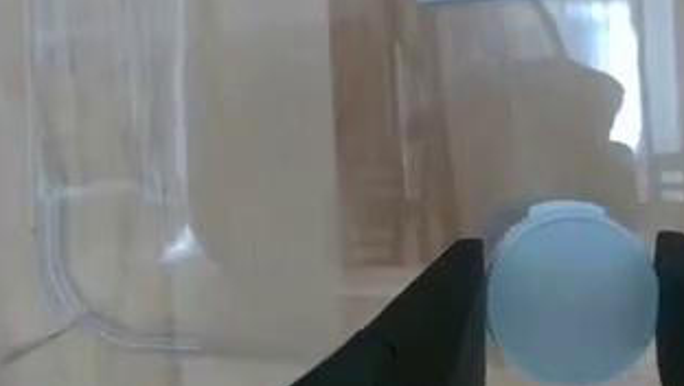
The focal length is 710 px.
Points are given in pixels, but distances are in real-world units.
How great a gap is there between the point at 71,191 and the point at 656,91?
0.497 ft

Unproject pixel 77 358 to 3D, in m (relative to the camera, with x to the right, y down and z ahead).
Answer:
(-0.067, 0.043, 0.203)

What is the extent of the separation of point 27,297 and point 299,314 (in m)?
0.072

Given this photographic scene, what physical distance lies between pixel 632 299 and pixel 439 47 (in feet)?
0.304

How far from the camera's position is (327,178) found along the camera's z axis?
0.183 metres

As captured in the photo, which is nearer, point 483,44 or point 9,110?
point 483,44

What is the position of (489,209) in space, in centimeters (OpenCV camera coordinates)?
(3.7, 0.4, 17.5)

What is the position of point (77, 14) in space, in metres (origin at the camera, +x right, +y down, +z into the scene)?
(-0.066, -0.046, 0.192)

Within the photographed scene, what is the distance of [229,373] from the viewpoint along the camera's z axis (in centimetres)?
19.4

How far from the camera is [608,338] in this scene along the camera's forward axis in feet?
0.322

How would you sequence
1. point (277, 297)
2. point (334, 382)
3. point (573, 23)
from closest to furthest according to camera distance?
point (334, 382) < point (573, 23) < point (277, 297)

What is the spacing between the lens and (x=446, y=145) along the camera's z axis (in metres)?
0.175

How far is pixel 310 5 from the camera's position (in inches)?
7.03

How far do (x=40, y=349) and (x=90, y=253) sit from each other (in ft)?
0.097

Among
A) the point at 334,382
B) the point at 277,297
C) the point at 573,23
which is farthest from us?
the point at 277,297

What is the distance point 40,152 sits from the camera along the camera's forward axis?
0.199 meters

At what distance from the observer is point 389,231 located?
7.11 inches

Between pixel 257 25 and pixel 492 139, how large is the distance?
65mm

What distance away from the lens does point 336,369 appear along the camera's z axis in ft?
0.230

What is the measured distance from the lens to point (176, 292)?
0.640 feet

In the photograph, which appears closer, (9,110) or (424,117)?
(424,117)

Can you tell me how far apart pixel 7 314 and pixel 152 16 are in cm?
8.7

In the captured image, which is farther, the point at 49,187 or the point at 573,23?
the point at 49,187
